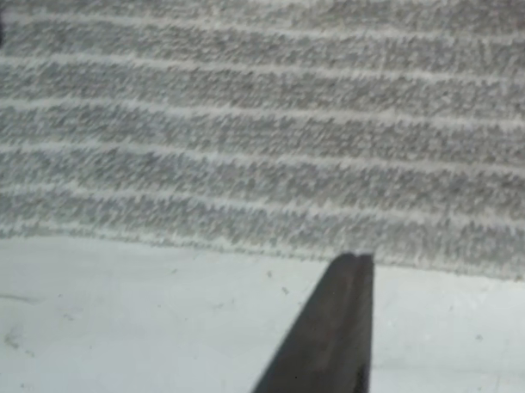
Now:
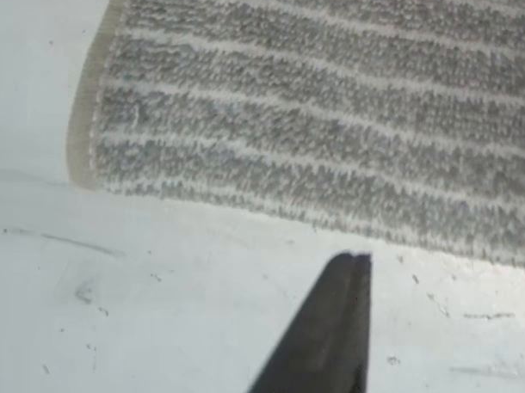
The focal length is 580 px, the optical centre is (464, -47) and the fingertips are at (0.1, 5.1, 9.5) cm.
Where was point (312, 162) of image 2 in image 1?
[135, 193]
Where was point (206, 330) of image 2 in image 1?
[117, 359]
